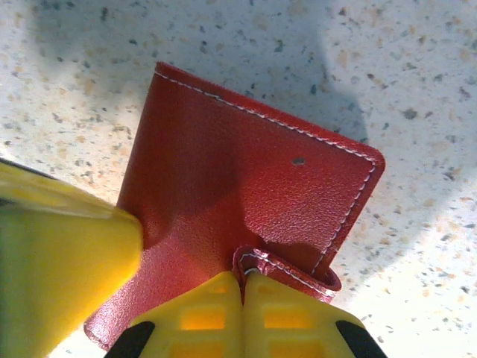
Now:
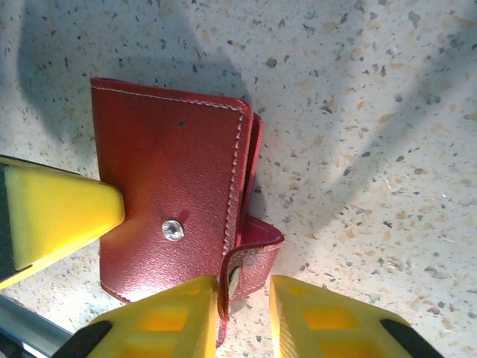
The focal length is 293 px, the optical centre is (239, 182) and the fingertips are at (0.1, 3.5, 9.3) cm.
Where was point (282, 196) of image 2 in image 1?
[368, 248]
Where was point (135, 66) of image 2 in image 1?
[225, 59]
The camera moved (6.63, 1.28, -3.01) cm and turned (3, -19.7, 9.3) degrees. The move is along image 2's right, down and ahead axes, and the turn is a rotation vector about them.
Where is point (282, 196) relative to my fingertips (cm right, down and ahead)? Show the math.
Match in image 1: (368, 248)
Lens distortion: small
With the camera's turn undone = (368, 248) rotated by (-3, 19.7, -9.3) degrees = (534, 247)
Disparity in x = 534 - 282 = 252 px
Pixels from centre = 534 - 239 = 295 px
Depth = (focal length × move right - pixels from centre × move ahead) / disparity = (293 × 6.63 - 295 × (-3.01)) / 252 = (1942.59 - (-887.95)) / 252 = 2830.54 / 252 = 11.2 cm
Right of the camera = (x - centre x) × depth / focal length = (282 - 239) × 11.2 / 293 = 1.6 cm
Down from the camera = (y - centre y) × depth / focal length = (196 - 182) × 11.2 / 293 = 0.5 cm
From the fingertips = (right, down, depth) - fingertips = (1.6, 0.5, 11.2) - (0.1, 3.5, 9.3) = (1.5, -3.0, 1.9) cm
Between the fingers? no
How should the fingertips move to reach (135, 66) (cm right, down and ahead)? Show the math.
Match in image 1: (225, 59)
Lens distortion: small
With the camera's turn undone = (225, 59) rotated by (-3, 19.7, -9.3) degrees = (308, 69)
Disparity in x = 308 - 135 = 173 px
Pixels from centre = 308 - 239 = 69 px
Depth = (focal length × move right - pixels from centre × move ahead) / disparity = (293 × 6.63 - 69 × (-3.01)) / 173 = (1942.59 - (-207.69)) / 173 = 2150.28 / 173 = 12.4 cm
Right of the camera = (x - centre x) × depth / focal length = (135 - 239) × 12.4 / 293 = -4.4 cm
Down from the camera = (y - centre y) × depth / focal length = (66 - 182) × 12.4 / 293 = -4.9 cm
From the fingertips = (right, down, depth) - fingertips = (-4.4, -4.9, 12.4) - (0.1, 3.5, 9.3) = (-4.5, -8.4, 3.1) cm
Between the fingers? no
